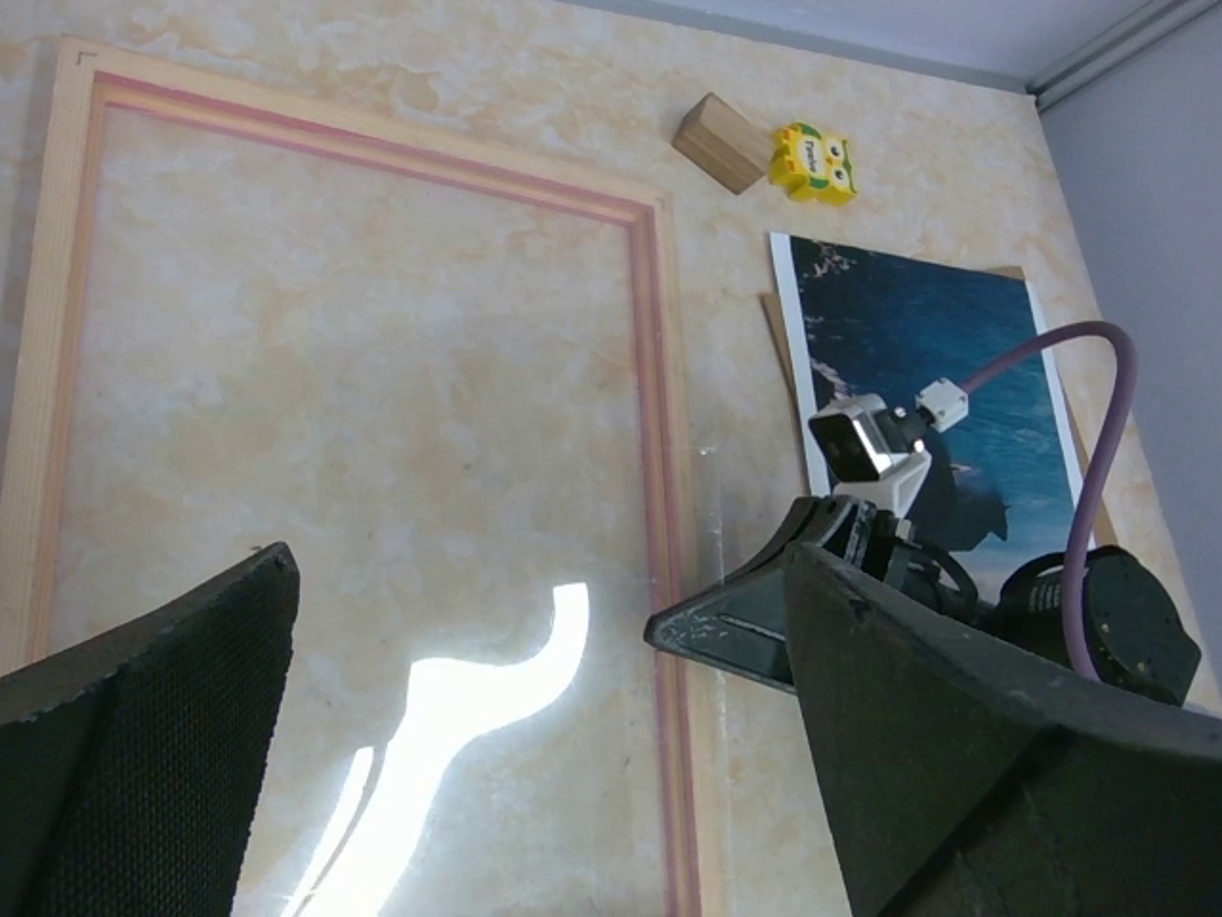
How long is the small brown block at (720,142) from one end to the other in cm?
Roughly 6.5 cm.
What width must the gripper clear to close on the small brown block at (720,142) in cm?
Roughly 4.2 cm.
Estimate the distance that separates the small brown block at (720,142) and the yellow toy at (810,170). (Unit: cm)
Roughly 8.5 cm.
